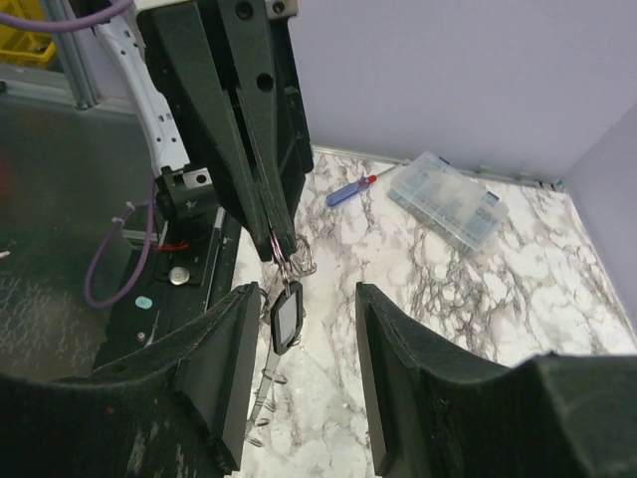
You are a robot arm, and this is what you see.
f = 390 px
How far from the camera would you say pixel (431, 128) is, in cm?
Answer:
81.3 cm
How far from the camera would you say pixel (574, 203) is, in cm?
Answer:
87.3 cm
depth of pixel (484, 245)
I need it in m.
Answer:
0.739 m
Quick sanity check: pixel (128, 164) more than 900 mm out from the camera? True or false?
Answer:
false
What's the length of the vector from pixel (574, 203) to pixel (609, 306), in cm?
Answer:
26.1 cm
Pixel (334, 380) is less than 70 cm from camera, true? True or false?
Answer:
true
